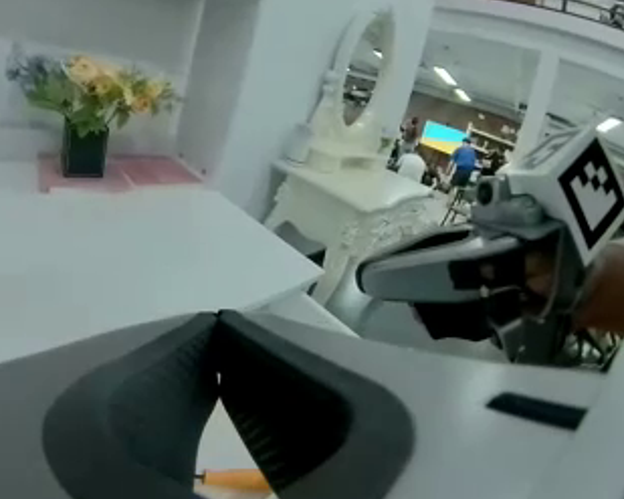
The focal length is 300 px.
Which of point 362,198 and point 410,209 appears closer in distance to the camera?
point 362,198

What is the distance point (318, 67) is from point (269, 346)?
1.354 metres

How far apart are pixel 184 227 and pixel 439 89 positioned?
6135mm

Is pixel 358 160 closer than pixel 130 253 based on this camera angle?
No

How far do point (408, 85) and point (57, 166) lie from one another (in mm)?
2299

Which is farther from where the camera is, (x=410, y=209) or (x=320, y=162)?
(x=410, y=209)

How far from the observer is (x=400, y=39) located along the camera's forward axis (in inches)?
62.71

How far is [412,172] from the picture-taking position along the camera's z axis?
18.338ft

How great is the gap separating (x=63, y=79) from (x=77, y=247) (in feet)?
1.209

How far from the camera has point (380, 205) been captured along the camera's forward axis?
1.225 meters

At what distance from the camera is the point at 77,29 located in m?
0.430

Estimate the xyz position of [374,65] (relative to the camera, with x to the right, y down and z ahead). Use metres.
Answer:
(0.423, -1.043, 1.622)

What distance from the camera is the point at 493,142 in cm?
524.7

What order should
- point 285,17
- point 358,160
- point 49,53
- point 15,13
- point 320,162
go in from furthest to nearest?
point 358,160
point 320,162
point 285,17
point 49,53
point 15,13

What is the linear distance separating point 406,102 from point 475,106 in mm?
4055

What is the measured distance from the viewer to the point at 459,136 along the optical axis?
5287 mm

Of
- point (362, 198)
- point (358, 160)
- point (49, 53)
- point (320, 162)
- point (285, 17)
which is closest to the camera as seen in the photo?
point (49, 53)

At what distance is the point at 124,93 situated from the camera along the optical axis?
38.4 centimetres

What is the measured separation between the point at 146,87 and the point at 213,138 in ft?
0.996

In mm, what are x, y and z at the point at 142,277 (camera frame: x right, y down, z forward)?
(-237, 50, 398)

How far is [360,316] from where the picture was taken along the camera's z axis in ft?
6.347

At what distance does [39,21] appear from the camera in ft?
1.156

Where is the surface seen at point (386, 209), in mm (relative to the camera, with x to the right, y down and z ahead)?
(308, -157, 1281)
